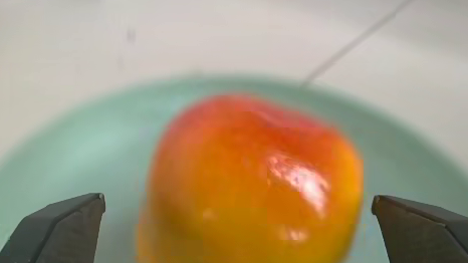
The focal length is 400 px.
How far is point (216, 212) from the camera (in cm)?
9.1
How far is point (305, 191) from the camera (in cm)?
9.2
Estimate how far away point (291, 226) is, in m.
0.090
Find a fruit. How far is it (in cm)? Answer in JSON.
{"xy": [247, 211], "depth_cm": 9.0}
